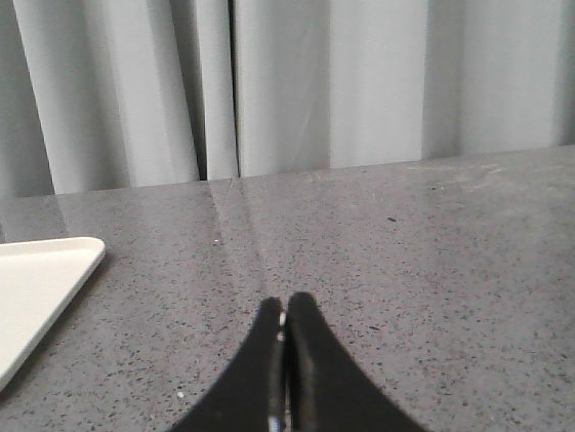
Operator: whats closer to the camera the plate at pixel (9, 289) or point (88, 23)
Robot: The plate at pixel (9, 289).
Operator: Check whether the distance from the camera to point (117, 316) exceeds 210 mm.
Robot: Yes.
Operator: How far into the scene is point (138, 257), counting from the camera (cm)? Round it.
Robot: 44 cm.
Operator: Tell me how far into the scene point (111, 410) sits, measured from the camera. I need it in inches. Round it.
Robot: 10 in.
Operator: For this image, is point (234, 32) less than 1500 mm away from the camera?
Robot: Yes.
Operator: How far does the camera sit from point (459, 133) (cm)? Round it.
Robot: 69 cm.
